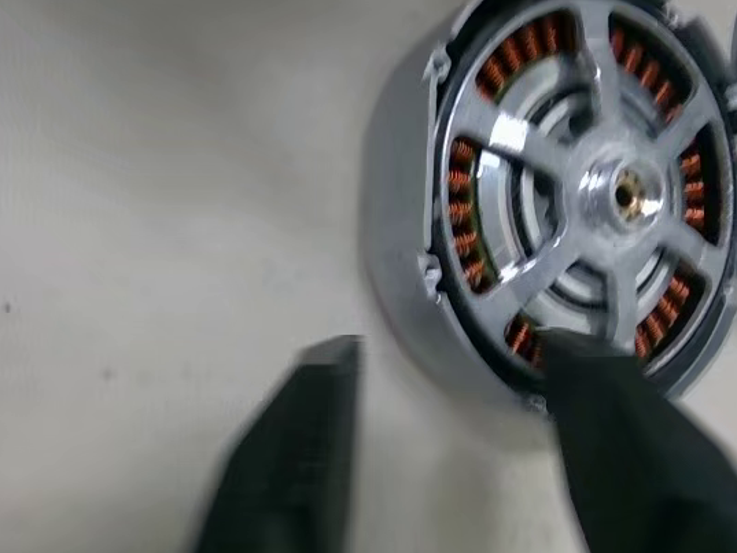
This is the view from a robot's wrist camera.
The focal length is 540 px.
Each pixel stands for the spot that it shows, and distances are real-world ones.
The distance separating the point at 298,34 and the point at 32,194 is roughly 2.3 in.
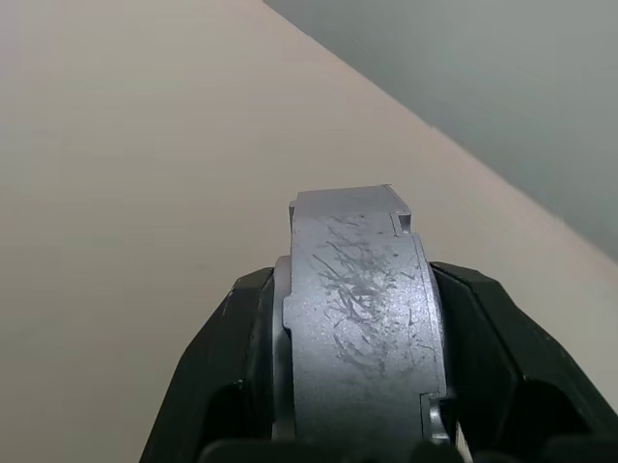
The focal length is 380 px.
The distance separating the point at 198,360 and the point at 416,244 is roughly 2.1 in.
